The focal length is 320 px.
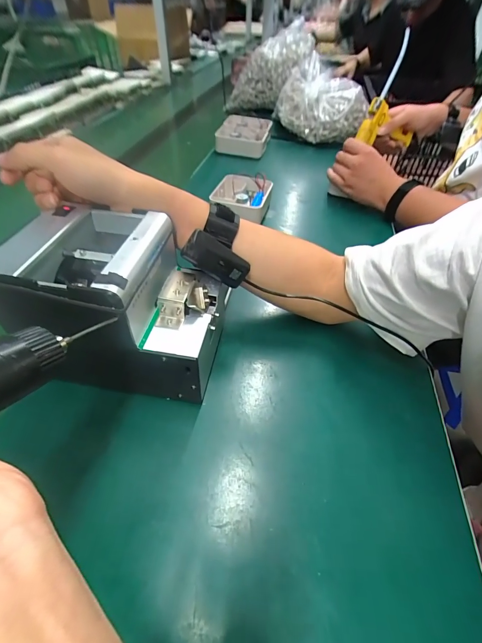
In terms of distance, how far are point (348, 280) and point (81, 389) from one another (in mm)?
310

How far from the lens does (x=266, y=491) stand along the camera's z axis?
0.278 metres

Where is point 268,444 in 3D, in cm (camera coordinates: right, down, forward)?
(2.7, 12.1, 30.9)

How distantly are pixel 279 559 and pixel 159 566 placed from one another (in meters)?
0.093

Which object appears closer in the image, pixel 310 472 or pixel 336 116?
pixel 310 472

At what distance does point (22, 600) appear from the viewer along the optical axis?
0.307 ft

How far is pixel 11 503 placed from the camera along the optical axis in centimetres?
11.0

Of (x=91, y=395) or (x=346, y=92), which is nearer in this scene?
(x=91, y=395)

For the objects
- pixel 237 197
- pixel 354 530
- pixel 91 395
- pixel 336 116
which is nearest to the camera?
pixel 354 530

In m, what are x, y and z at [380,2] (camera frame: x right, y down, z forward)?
(0.890, -2.034, 2.012)

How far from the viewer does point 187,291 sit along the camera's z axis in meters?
0.302

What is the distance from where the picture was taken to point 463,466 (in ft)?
1.288

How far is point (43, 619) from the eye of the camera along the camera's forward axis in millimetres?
96

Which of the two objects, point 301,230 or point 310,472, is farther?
point 301,230

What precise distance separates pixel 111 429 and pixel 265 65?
117.5cm

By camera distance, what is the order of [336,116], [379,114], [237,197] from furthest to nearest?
[336,116] → [379,114] → [237,197]

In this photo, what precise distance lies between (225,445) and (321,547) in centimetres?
11.3

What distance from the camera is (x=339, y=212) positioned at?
24.85 inches

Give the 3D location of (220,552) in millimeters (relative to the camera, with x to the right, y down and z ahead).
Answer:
(-16, 182, 248)

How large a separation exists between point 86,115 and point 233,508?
1.234 m

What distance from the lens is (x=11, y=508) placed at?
0.358ft

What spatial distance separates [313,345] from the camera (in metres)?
0.393

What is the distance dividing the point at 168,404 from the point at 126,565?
135 millimetres
